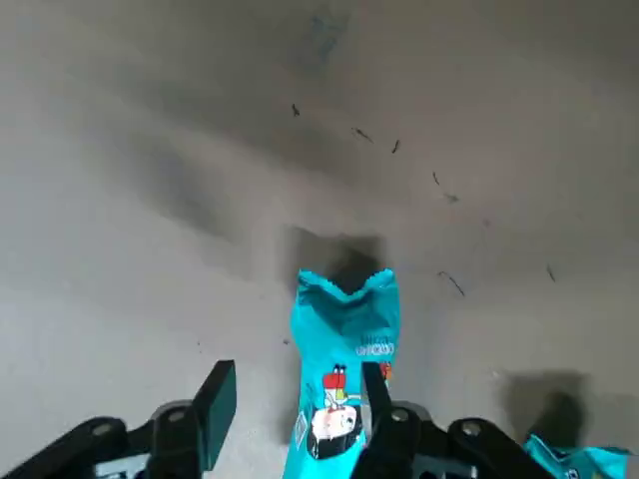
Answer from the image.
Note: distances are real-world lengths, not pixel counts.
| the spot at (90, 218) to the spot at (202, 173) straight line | 6.0 cm |
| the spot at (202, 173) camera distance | 19.6 cm |
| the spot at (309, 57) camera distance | 19.6 cm |
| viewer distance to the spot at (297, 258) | 20.6 cm |
